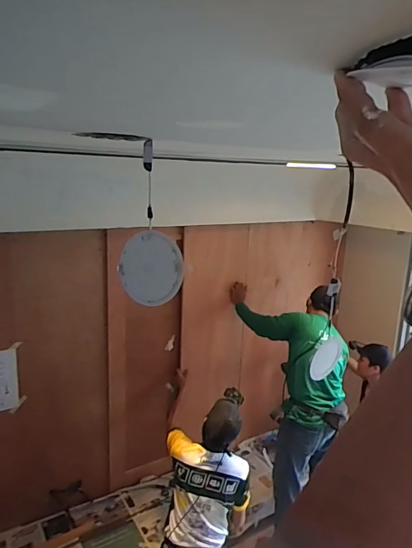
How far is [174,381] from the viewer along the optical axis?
2.486 m

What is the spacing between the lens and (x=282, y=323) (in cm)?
232.3

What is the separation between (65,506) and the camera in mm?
2229

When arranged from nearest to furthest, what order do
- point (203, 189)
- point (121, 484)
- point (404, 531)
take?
point (404, 531)
point (203, 189)
point (121, 484)

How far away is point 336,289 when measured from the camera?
1.353 meters

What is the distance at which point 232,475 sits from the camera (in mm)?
1968

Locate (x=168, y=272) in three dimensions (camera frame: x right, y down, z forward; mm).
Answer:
(-77, -3, 868)

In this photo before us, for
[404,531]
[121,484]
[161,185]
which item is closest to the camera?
[404,531]

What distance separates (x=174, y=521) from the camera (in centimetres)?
195.9

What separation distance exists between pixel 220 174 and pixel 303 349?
102.7cm

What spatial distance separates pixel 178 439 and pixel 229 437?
11.19 inches

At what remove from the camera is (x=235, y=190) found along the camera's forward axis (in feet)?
7.665

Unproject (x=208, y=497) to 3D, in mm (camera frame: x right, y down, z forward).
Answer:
(9, 1024, 1953)

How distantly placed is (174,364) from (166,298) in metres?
1.642

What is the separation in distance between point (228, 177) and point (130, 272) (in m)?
1.472

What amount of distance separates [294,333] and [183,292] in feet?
2.132

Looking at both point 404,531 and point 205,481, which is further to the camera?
point 205,481

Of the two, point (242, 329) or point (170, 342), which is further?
point (242, 329)

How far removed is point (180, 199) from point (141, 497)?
5.467 ft

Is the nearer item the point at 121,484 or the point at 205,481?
the point at 205,481

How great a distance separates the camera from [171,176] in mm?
1941

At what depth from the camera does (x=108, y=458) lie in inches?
91.98

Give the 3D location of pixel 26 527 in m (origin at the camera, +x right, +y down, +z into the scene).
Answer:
(-0.909, 1.282, 2.148)
